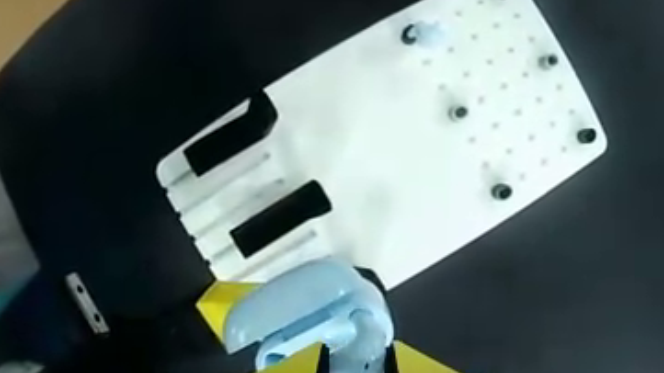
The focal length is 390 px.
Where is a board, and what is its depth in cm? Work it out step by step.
Location: (400, 136)
Endpoints: (323, 54), (444, 256)
Span in the image = √((444 − 323)² + (256 − 54)²) = 235 px
Real span ≈ 15.8 cm
Depth = focal length × real span / span in the image = 390 × 15.8 / 235 = 26.2 cm
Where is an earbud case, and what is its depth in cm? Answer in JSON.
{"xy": [304, 311], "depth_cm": 12.4}
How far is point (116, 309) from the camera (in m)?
0.261
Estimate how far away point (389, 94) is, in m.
0.247
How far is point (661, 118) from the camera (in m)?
0.263
